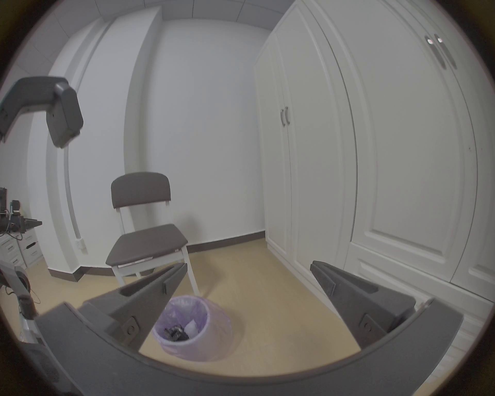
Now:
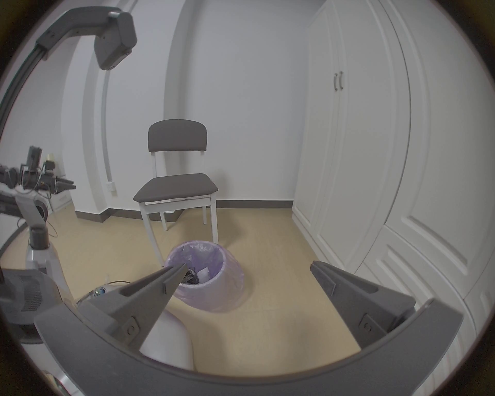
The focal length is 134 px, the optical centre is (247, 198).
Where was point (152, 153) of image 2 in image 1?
[117, 209]
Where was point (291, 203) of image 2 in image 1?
[263, 233]
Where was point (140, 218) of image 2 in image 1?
[114, 277]
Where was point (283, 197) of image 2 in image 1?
[254, 229]
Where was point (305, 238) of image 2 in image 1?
[284, 265]
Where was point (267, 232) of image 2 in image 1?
[246, 269]
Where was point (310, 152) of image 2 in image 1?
[270, 185]
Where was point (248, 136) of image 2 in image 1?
[211, 178]
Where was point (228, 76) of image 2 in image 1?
[184, 122]
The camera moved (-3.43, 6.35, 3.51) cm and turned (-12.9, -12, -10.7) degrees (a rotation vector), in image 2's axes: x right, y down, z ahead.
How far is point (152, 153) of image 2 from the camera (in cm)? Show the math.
Same point in image 1: (117, 209)
Lens distortion: too large to triangulate
Estimated depth ≈ 72.6 cm
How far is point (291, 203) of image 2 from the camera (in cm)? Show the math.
Same point in image 1: (263, 233)
Lens distortion: small
Without the rotation = (263, 233) rotated by (12.9, 12, 10.7) degrees = (287, 208)
Shift in y = 208 - 203 = 5 px, too small to triangulate
Estimated depth ≈ 141.4 cm
